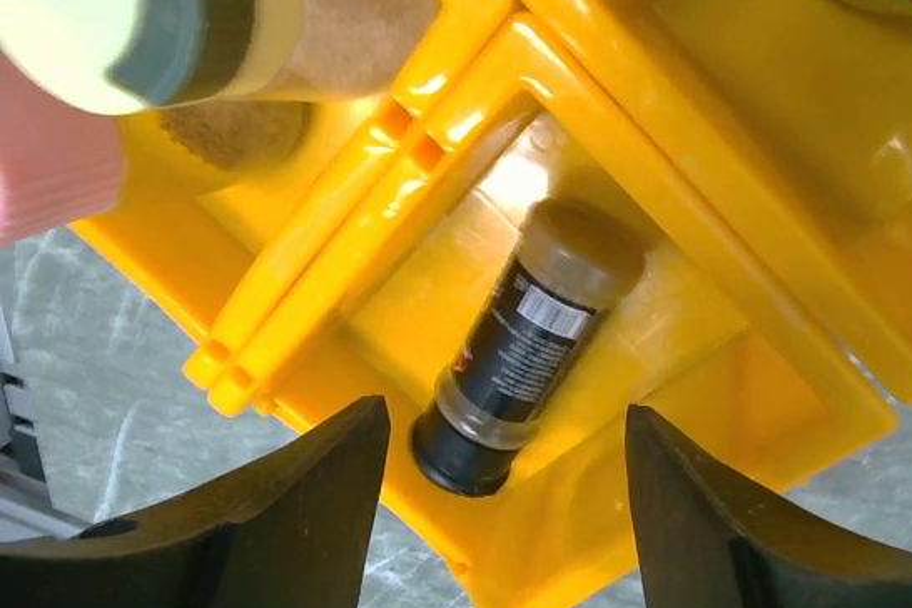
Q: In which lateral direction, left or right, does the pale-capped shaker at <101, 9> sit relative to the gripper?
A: Left.
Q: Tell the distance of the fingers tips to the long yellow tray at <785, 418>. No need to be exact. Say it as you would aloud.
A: Seven centimetres.
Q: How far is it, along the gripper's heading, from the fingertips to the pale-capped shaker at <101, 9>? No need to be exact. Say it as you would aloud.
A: Three centimetres.
